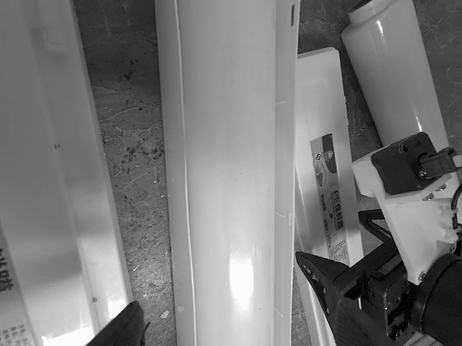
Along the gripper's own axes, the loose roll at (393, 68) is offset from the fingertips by 0.16 meters right, 0.07 meters up and 0.20 meters forward.
